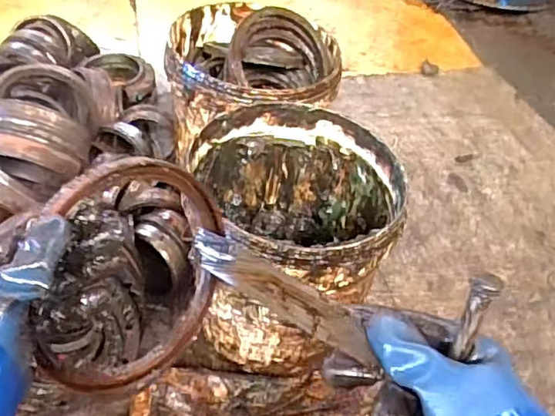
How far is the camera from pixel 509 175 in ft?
3.993

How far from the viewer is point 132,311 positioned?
2.522 ft

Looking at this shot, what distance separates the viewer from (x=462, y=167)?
1220 mm

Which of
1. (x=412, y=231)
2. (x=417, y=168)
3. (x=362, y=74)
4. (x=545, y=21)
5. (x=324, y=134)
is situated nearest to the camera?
(x=324, y=134)

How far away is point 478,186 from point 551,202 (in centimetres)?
15.1

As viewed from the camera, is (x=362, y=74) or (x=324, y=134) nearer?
(x=324, y=134)

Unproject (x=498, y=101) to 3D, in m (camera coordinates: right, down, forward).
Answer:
(0.557, -0.269, 1.383)

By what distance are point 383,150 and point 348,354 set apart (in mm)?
452

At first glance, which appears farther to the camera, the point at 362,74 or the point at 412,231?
the point at 362,74

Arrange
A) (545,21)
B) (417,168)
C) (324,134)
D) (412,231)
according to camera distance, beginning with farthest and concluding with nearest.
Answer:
(545,21), (417,168), (412,231), (324,134)

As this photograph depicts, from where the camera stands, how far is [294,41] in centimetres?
91.2

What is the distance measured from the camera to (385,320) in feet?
1.165

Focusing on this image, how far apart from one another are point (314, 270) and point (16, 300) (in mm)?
383

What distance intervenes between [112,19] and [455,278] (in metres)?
1.105

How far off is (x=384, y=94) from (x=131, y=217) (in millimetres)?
767

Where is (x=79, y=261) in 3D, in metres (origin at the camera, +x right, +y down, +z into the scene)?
(-0.141, 0.038, 0.388)

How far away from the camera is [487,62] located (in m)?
1.497

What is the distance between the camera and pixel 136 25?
1.464 m

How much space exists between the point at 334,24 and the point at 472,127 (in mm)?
523

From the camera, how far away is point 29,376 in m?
0.340

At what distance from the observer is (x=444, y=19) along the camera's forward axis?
5.264 ft

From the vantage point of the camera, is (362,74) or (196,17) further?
(362,74)

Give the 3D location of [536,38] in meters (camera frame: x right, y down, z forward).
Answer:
(0.757, -0.496, 1.600)
